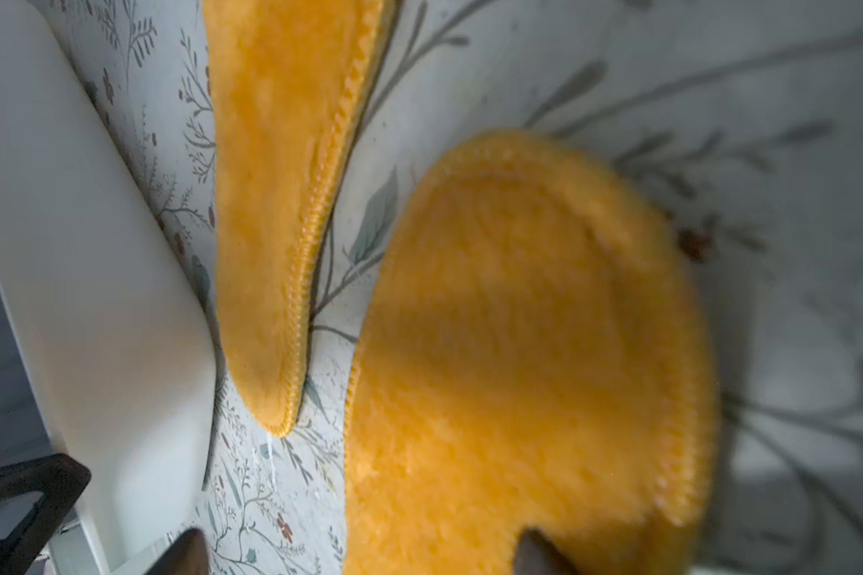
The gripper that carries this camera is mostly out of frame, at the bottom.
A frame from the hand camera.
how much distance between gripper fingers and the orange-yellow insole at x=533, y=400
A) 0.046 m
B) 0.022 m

A)

